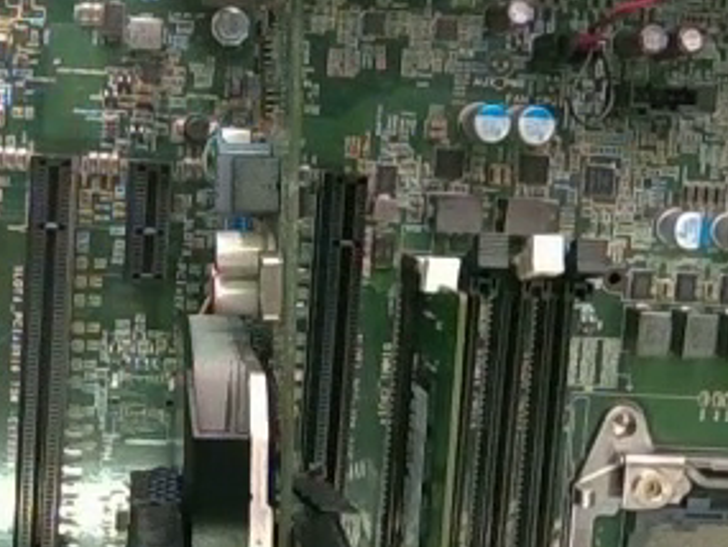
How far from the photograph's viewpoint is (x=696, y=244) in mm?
237

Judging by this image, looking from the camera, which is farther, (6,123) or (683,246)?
(683,246)

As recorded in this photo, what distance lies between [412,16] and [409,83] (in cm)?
1.4

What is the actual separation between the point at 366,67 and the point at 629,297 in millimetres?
78

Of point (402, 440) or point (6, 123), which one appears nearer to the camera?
point (6, 123)

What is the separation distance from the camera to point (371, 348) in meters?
0.23

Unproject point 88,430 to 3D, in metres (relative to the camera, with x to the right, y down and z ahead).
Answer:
(-0.060, 0.034, 0.216)

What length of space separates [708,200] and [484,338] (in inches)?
2.31

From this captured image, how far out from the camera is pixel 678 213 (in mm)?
236

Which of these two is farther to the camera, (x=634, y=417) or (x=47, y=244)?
(x=634, y=417)

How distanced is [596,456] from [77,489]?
11.5 cm

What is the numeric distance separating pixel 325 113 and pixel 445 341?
0.05 m

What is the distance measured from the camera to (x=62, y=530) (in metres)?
0.22

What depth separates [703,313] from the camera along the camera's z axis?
0.786 feet

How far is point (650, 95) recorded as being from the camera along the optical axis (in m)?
0.23

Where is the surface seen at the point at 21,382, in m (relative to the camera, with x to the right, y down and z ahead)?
(-0.073, 0.024, 0.211)

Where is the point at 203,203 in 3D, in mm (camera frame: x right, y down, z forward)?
(-35, -15, 214)

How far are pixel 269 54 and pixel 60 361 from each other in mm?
80

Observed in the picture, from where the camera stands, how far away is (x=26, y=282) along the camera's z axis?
208mm

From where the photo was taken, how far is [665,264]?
0.24m

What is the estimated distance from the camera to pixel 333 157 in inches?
8.62
